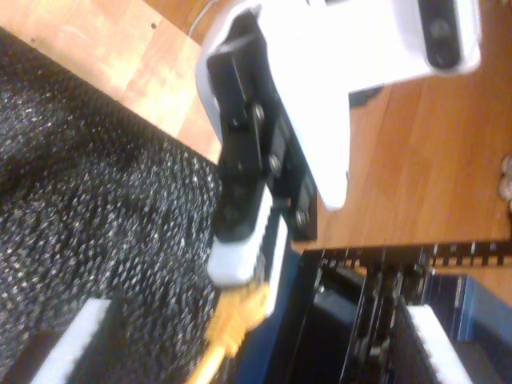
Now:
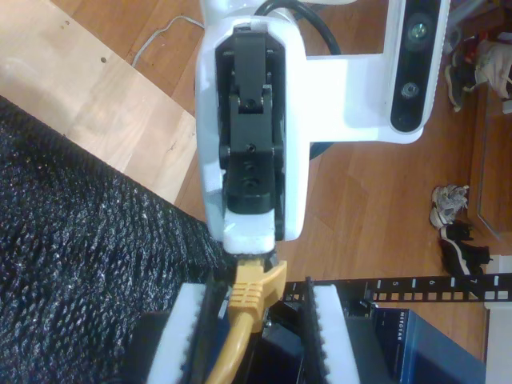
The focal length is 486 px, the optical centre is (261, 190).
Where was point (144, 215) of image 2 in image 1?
[194, 178]
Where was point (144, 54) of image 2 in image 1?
[199, 26]
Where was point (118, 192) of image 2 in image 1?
[168, 155]
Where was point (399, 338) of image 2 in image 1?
[456, 305]
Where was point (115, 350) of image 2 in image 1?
[169, 309]
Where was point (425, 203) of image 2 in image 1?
[493, 173]
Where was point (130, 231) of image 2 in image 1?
[181, 194]
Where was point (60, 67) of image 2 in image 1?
[112, 34]
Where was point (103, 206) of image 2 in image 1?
[155, 168]
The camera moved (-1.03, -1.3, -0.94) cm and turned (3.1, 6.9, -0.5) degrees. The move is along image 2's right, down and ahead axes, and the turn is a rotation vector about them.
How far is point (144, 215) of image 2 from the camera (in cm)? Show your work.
Match in image 1: (194, 178)
Lens distortion: small
With the camera's turn undone = (194, 178) rotated by (-3.1, -6.9, 0.5) degrees = (133, 204)
Shift in x = 133 - 144 = -11 px
Pixels from centre = 133 - 261 = -128 px
Depth = (focal length * move right - pixels from centre * move ahead) / shift = (486 * (-1.03) - (-128) * (-0.94)) / (-11) = (-500.58 - 120.32) / (-11) = -620.9 / (-11) = 56.4 cm
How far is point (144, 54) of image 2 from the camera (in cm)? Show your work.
Match in image 1: (199, 26)
Lens distortion: small
With the camera's turn undone = (199, 26) rotated by (-3.1, -6.9, 0.5) degrees = (141, 51)
Shift in x = 141 - 144 = -3 px, too small to triangulate
Depth by eye ≈ 188.5 cm
